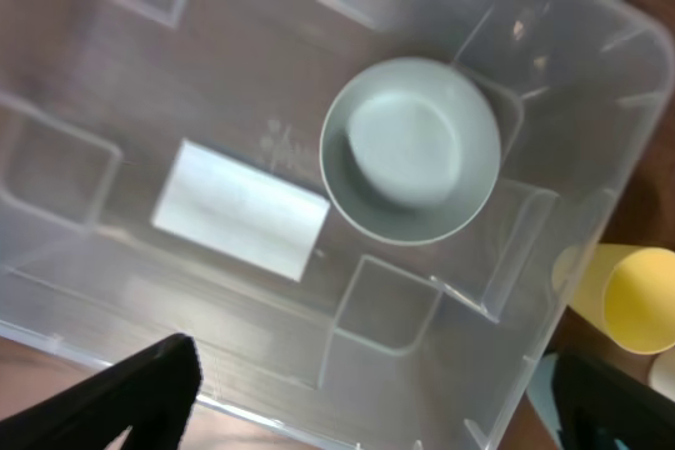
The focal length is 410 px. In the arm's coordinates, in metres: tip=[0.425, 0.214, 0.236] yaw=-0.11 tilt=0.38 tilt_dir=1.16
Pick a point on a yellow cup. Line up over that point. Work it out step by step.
Yellow cup: at (636, 298)
Where the gripper would land: (337, 245)
Gap right in the image ≈ 0.230 m
Gap up in the image ≈ -0.037 m
Image right, in the arm's axes = (cos(yaw), sin(yaw)) = (cos(-0.11), sin(-0.11)) = (0.994, -0.110)
Image up, in the arm's axes = (-sin(yaw), cos(yaw)) = (0.110, 0.994)
Move = gap right × image right + gap up × image up = 0.230 × (0.994, -0.110) + (-0.037) × (0.110, 0.994) = (0.225, -0.062) m
New position = tip + move = (0.425, 0.214) + (0.225, -0.062) = (0.650, 0.152) m
Length of the move = √(0.225² + (-0.062)²) = 0.233 m
Lined up already (within 0.02 m)? 0.233 ≥ 0.02, so no
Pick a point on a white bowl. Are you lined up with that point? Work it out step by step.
White bowl: at (411, 154)
Where the gripper would land: (337, 245)
Gap right in the image ≈ 0.060 m
Gap up in the image ≈ 0.075 m
Image right, in the arm's axes = (cos(yaw), sin(yaw)) = (cos(-0.11), sin(-0.11)) = (0.994, -0.110)
Image up, in the arm's axes = (-sin(yaw), cos(yaw)) = (0.110, 0.994)
Move = gap right × image right + gap up × image up = 0.060 × (0.994, -0.110) + 0.075 × (0.110, 0.994) = (0.068, 0.068) m
New position = tip + move = (0.425, 0.214) + (0.068, 0.068) = (0.493, 0.282) m
Length of the move = √(0.068² + 0.068²) = 0.096 m
Lined up (within 0.02 m)? 0.096 ≥ 0.02, so no
